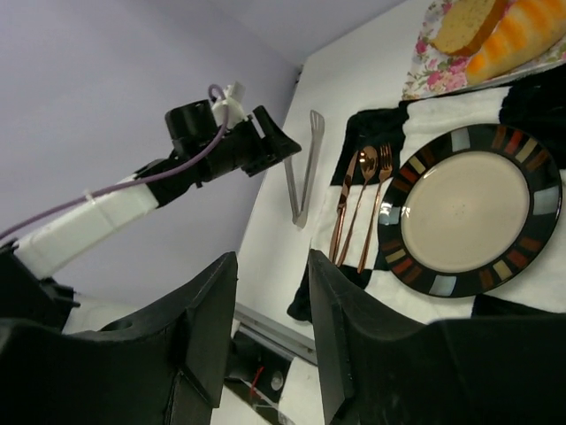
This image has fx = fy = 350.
Given the spot at pixel column 46, row 66 and the spot at pixel column 500, row 80, return the one closer to the camera. Answer: The spot at pixel column 500, row 80
Can you tell me which is farther away, the spot at pixel column 166, row 181 or the spot at pixel column 229, row 407? Answer: The spot at pixel column 229, row 407
Work out how far the spot at pixel column 46, row 66 is from the spot at pixel column 229, row 407. Measure in centimeters. Roughly is fine. Answer: 78 cm
What's the depth to the spot at pixel column 310, row 42 (centimeters)? Roughly is fine. Answer: 93 cm
